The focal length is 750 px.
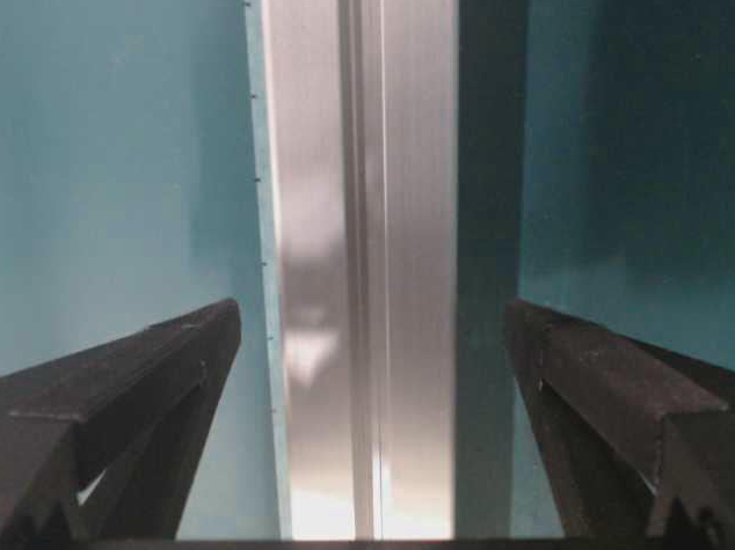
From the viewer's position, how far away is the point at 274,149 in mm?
110

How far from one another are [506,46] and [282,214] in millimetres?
80

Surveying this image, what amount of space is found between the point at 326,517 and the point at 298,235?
0.058m

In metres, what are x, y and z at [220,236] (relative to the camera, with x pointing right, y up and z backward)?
(-0.035, 0.009, -0.178)

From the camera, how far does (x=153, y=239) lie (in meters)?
0.178

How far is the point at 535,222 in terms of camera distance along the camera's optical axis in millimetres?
177

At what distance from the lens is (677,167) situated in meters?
0.173

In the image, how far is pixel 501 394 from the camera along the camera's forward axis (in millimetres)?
190

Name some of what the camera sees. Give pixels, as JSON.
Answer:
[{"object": "rail", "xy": [361, 264]}]

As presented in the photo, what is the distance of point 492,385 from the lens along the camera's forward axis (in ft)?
0.623

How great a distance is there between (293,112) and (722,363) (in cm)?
13.4

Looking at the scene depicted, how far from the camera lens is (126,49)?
0.544ft

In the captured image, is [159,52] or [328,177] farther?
[159,52]

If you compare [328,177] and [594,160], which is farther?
[594,160]

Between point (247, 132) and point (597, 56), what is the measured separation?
79mm

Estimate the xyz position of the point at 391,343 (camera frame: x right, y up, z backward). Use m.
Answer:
(0.004, -0.011, -0.116)

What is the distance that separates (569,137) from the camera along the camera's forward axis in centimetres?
17.1
